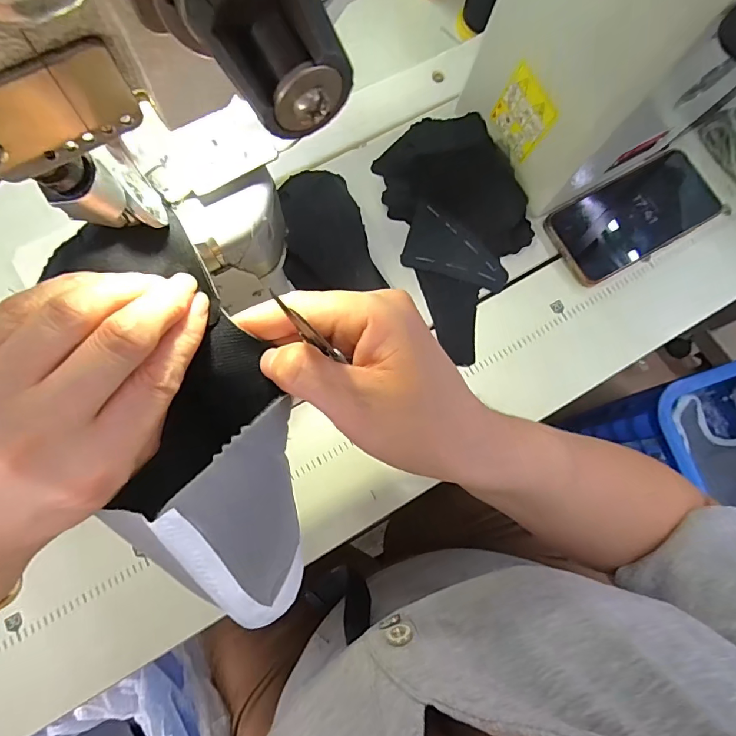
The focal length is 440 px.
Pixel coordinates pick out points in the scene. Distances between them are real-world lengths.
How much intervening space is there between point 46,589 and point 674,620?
411mm

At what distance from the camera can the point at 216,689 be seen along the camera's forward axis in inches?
18.45

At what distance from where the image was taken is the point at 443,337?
0.386 metres

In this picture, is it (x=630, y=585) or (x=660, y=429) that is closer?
(x=630, y=585)

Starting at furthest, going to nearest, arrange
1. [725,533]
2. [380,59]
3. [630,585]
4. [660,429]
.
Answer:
[660,429] > [380,59] > [630,585] > [725,533]

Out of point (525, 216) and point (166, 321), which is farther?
point (525, 216)

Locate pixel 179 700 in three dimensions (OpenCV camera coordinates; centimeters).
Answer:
(-19.6, 34.6, 46.2)

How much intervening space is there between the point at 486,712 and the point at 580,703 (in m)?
0.041

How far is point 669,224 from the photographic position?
52.4 centimetres

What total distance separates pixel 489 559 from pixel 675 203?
0.453m

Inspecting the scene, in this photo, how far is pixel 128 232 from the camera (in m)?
0.192

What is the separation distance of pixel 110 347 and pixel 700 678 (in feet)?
0.823

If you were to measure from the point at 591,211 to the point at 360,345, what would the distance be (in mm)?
504

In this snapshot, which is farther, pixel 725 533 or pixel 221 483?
pixel 725 533

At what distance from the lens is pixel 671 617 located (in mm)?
209

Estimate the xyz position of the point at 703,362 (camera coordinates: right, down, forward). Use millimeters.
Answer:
(864, -13, 1145)

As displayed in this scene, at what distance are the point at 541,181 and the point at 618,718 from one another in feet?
1.157

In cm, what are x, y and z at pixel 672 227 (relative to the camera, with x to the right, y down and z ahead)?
(35.8, -16.5, 52.4)

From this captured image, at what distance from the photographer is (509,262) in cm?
40.2

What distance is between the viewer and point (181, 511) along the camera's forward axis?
7.16 inches

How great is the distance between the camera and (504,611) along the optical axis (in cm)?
21.4

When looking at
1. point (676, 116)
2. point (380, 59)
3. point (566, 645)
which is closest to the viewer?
point (566, 645)

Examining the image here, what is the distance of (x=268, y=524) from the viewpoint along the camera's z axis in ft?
0.673
